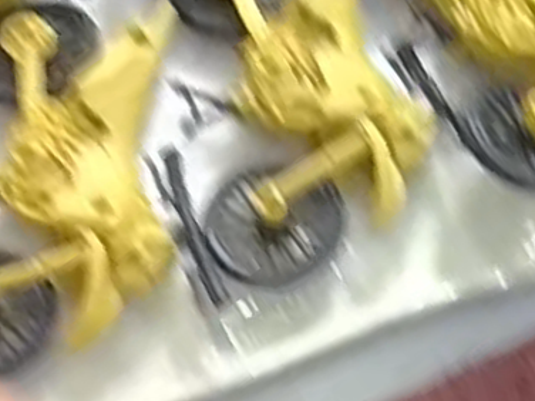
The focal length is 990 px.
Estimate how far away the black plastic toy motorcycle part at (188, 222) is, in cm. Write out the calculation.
Endpoints: (159, 151), (223, 306)
Physical size ≈ 4.5 cm
Size in the image = sqrt((223 - 159)^2 + (306 - 151)^2) = 168 px
Depth = focal length * physical size / size in the image = 990 * 4.5 / 168 = 26.5 cm
